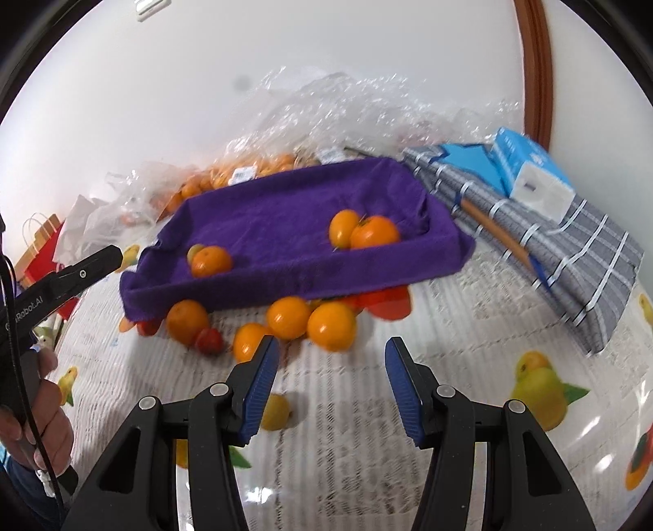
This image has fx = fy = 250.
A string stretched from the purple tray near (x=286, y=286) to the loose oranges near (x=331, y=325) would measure 57 mm.
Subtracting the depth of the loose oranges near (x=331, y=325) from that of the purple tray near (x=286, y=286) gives 38 mm.
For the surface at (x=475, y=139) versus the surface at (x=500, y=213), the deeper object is the surface at (x=475, y=139).
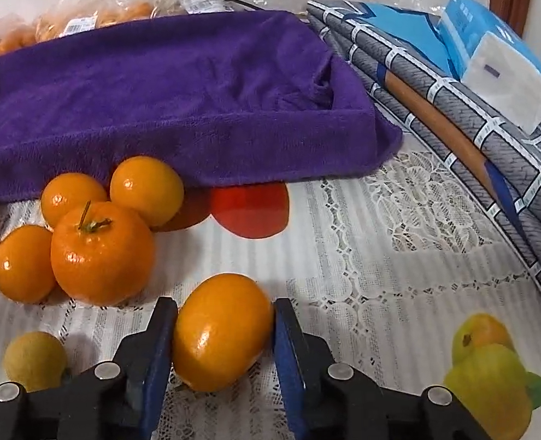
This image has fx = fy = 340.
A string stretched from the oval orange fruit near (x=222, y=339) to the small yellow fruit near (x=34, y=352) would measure 70 mm.
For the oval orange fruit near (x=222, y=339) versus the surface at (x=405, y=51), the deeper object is the surface at (x=405, y=51).
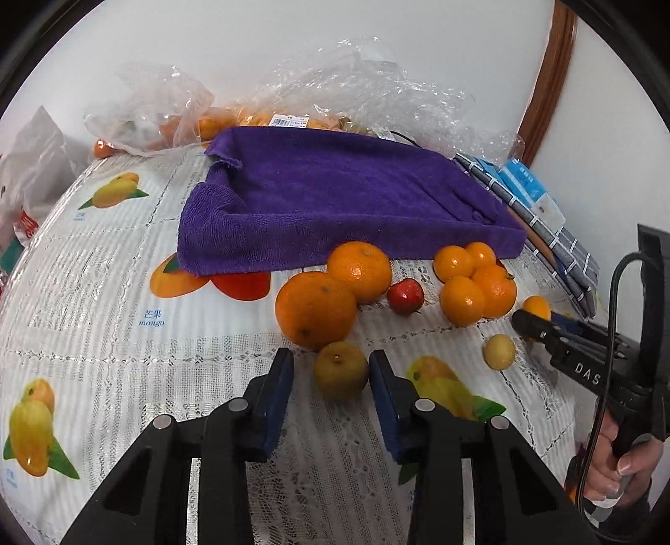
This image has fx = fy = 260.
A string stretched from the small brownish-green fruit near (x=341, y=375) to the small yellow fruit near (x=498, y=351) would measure 113 mm.
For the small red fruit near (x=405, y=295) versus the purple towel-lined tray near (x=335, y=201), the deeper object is the purple towel-lined tray.
